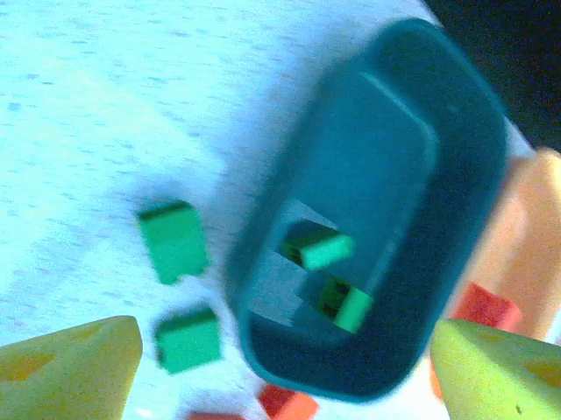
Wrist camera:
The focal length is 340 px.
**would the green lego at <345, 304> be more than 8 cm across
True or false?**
False

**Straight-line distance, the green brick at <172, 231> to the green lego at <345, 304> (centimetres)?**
It's about 14.4 cm.

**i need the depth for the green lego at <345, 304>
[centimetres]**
26.2 cm from the camera.

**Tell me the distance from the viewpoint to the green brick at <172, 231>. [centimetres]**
Around 19.4 cm.

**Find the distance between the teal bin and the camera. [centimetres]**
I'd estimate 29.4 cm.

